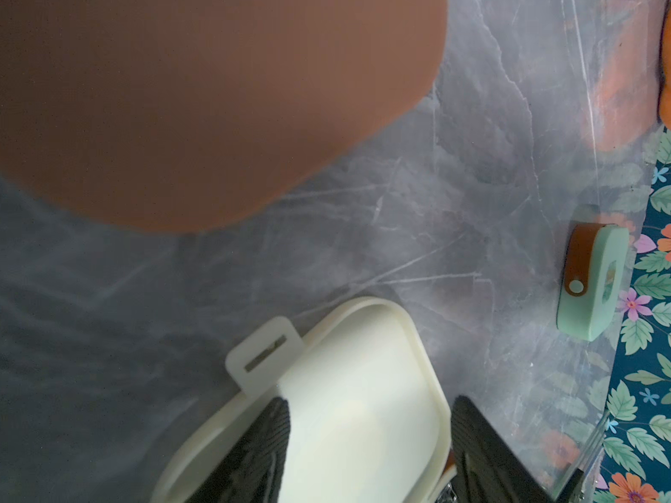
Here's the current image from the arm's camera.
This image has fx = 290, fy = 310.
Prompt: Where does the lid at x=357, y=347 sit relative to the end effector, in its frame, along all three axes (inches)?
Response: 0.3 inches to the left, 0.1 inches up, 1.0 inches forward

